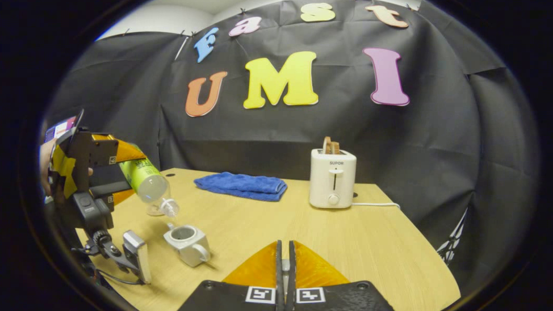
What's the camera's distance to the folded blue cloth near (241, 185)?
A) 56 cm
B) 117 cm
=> A
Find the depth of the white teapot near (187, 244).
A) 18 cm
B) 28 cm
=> A
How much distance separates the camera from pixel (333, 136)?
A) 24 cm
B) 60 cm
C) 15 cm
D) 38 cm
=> B
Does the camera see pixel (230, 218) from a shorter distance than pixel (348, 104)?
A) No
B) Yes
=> B
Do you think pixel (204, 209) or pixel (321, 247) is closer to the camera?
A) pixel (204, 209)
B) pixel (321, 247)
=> B
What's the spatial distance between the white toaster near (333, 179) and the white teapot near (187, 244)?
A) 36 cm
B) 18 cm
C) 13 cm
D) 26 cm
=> A
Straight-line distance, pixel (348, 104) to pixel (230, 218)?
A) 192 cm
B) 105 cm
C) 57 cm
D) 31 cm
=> C
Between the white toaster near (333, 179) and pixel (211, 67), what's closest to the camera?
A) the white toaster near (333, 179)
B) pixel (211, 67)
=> A
